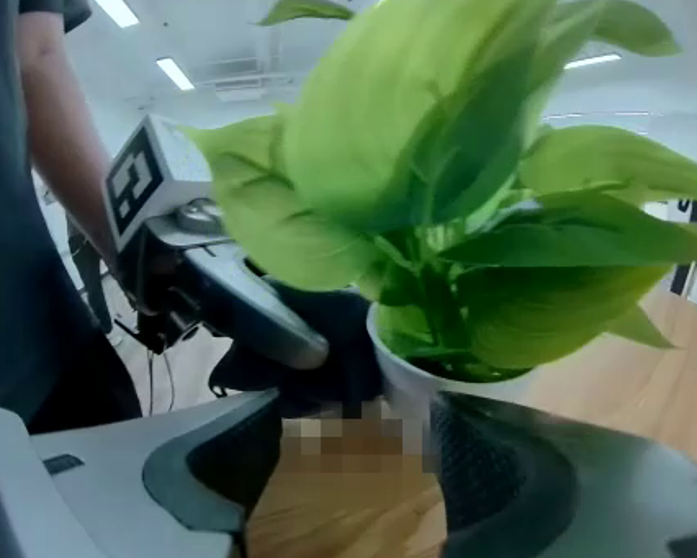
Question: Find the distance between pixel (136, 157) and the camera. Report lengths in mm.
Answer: 117 mm from the camera.

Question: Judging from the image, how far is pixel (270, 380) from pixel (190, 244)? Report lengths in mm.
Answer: Just about 94 mm.

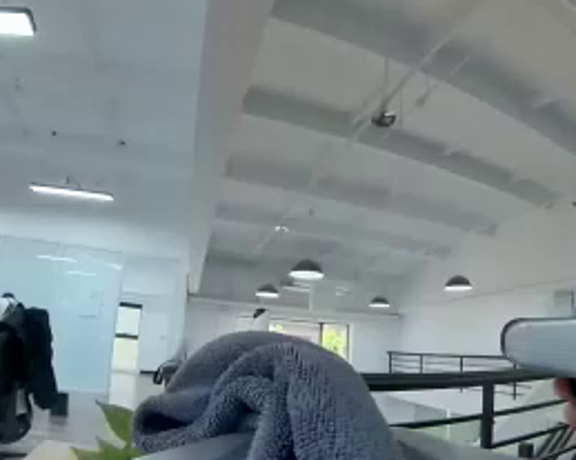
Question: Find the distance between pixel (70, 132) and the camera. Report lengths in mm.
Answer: 4055 mm from the camera.

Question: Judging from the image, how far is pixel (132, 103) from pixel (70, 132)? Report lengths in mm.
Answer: Just about 1233 mm.

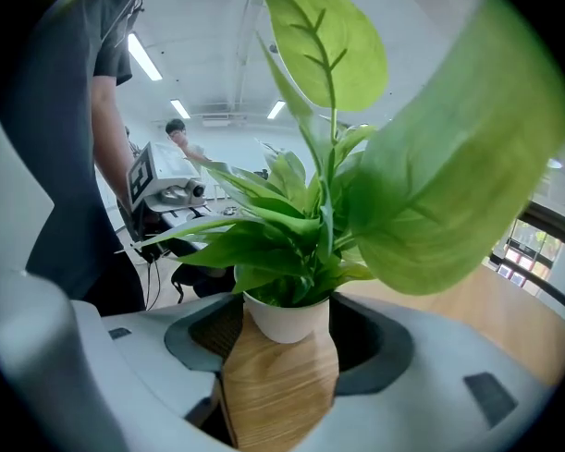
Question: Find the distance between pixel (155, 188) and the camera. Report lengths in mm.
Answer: 131 mm from the camera.

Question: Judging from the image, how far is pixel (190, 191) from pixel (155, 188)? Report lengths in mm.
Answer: Just about 54 mm.

